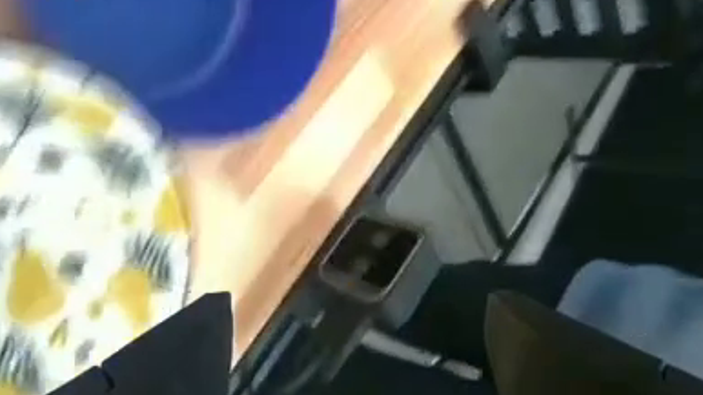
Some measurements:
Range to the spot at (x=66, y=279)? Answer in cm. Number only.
19.8
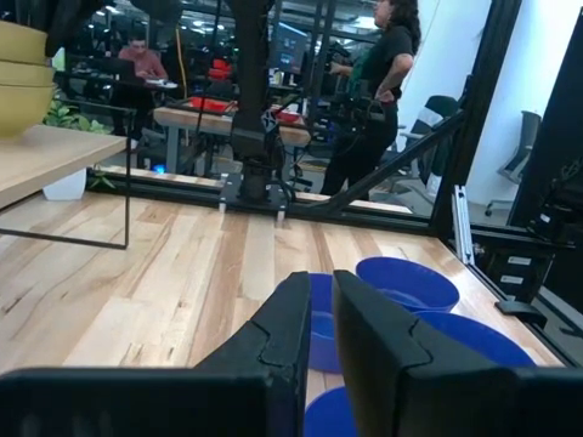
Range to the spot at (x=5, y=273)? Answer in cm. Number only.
43.7
